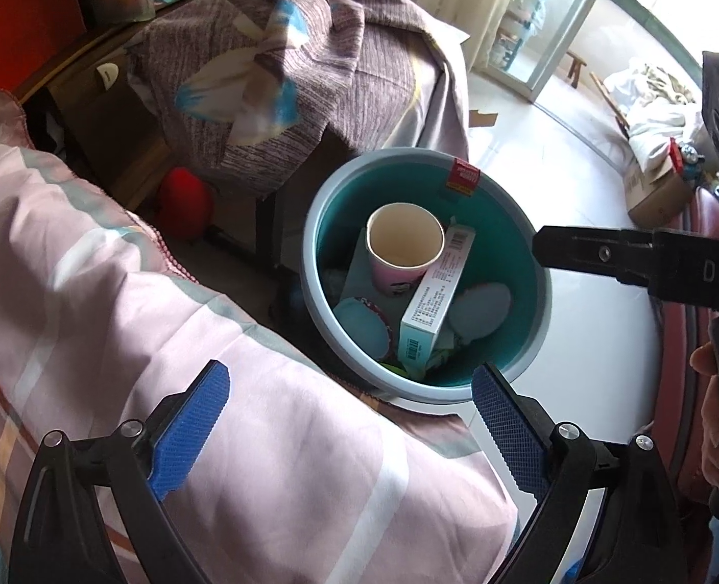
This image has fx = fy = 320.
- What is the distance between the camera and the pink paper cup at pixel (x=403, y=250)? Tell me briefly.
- 12.0 inches.
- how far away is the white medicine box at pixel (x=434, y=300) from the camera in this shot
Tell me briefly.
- Close to 10.7 inches.
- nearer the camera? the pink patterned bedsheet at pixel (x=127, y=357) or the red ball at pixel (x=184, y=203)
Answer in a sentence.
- I'd say the pink patterned bedsheet.
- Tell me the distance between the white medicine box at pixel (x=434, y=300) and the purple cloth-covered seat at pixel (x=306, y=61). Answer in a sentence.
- That's roughly 9.6 inches.
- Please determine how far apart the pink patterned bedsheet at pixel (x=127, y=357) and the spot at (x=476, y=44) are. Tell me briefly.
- Around 55.8 inches, point to point.
